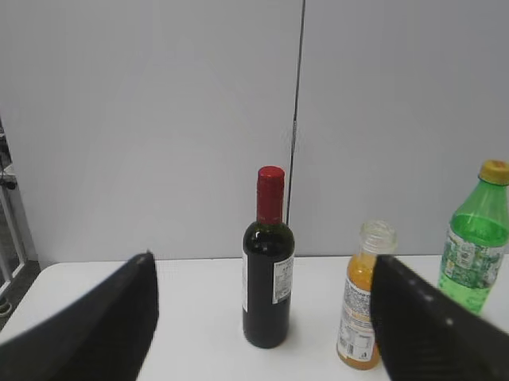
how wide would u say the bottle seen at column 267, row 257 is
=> 5.8 centimeters
